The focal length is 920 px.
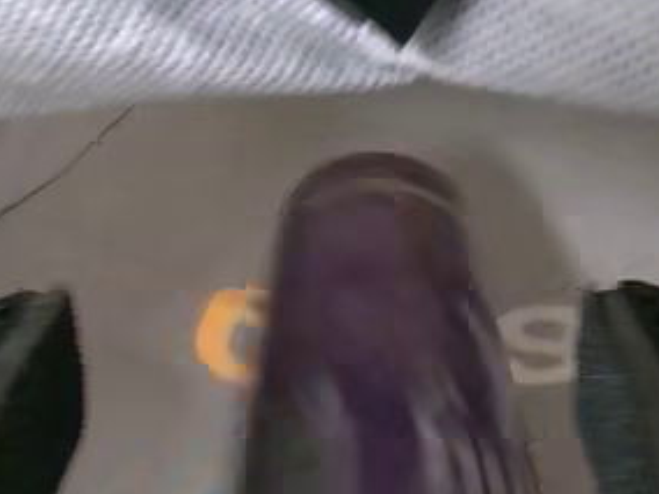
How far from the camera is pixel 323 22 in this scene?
3.73 inches

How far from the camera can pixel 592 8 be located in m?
0.090

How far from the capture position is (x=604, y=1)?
0.089 meters

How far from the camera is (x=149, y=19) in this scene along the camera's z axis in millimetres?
100

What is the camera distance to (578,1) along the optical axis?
0.295 feet

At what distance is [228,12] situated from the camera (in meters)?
0.098
